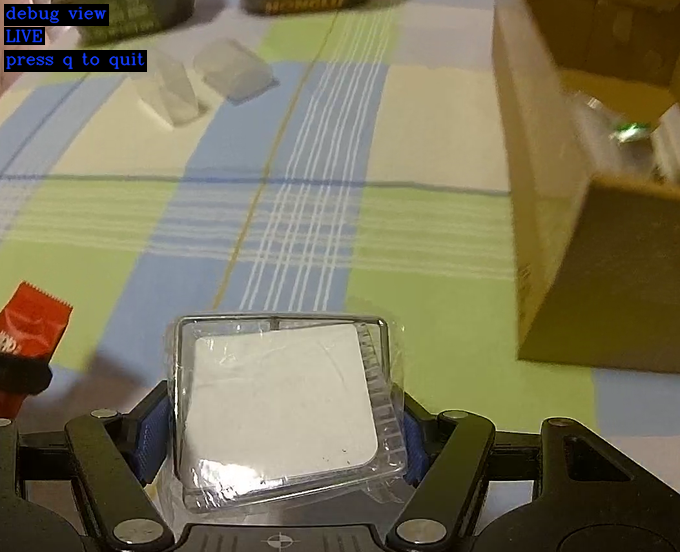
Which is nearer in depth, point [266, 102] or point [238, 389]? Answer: Point [238, 389].
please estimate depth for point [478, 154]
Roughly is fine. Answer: Around 35 cm.
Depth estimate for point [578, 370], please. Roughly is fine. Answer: Around 24 cm.
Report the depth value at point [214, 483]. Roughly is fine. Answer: Around 10 cm.
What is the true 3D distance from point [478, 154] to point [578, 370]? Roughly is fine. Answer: Around 18 cm.
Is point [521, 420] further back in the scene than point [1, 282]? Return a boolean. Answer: False
